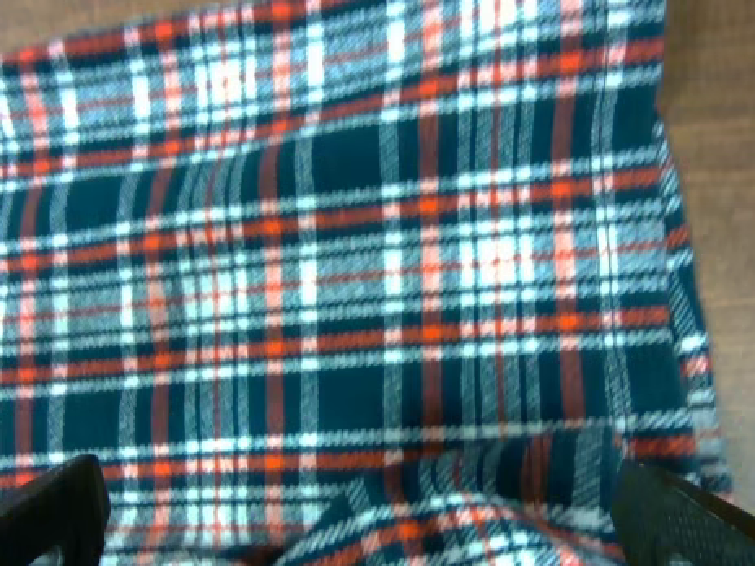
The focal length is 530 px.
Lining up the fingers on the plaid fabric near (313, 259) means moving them 1.9 cm left and 1.0 cm up.
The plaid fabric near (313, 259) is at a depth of 16.9 cm.
